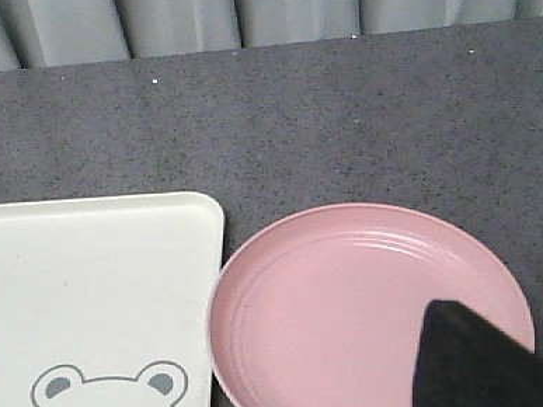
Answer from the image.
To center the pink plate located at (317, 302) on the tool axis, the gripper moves 3.1 inches to the right and 7.1 inches down.
